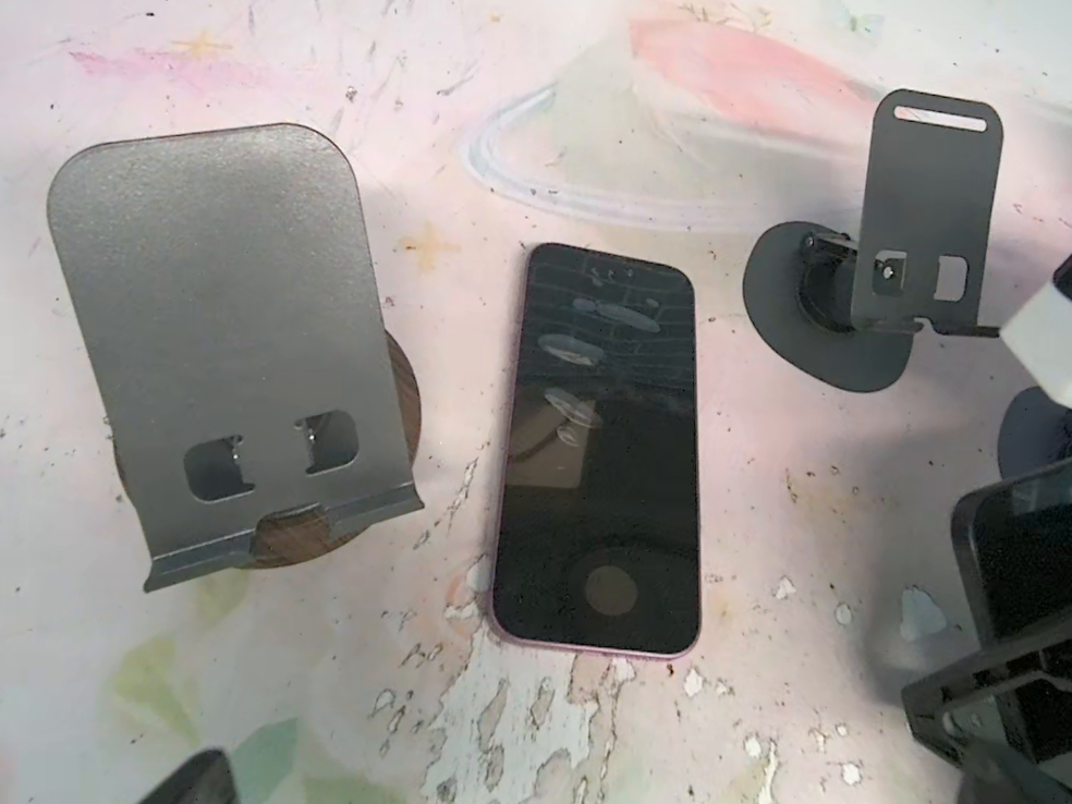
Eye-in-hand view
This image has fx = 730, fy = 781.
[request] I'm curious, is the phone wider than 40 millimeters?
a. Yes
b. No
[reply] a
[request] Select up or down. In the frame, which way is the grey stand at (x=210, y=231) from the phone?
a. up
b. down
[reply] a
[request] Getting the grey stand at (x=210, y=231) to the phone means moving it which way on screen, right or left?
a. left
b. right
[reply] b
